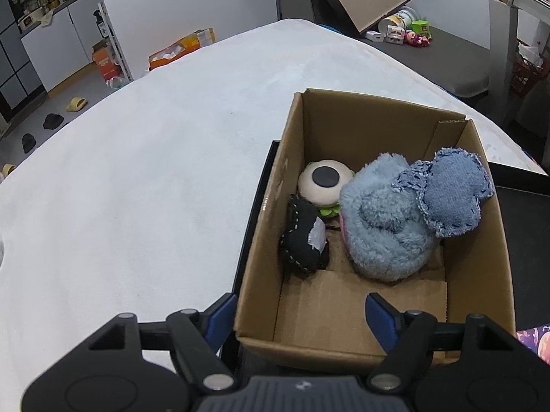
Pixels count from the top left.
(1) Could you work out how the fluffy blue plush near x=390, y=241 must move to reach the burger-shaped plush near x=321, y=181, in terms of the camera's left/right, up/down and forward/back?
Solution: Left 1.8 in, up 2.0 in, forward 1.9 in
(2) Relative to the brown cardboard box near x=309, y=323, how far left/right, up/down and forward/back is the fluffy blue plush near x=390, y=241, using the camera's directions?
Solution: Right 2.2 in, up 2.5 in, back 0.8 in
